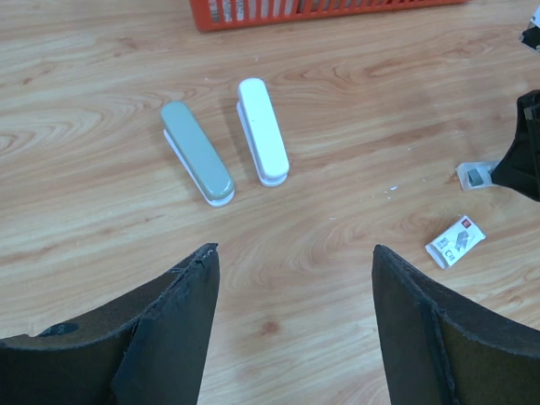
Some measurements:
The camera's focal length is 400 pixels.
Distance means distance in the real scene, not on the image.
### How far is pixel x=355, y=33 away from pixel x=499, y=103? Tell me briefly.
~20.3cm

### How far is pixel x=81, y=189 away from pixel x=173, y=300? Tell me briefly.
~35.6cm

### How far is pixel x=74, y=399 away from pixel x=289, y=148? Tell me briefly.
~39.6cm

